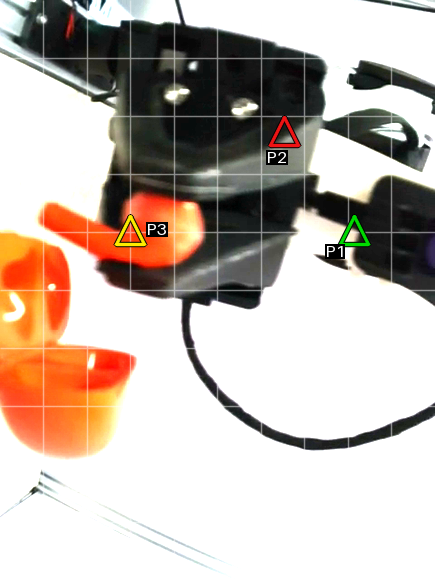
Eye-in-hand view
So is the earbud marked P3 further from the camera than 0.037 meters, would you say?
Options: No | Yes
Yes
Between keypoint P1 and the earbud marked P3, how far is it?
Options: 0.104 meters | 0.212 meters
0.104 meters
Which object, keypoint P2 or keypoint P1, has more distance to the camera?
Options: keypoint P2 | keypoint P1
keypoint P1
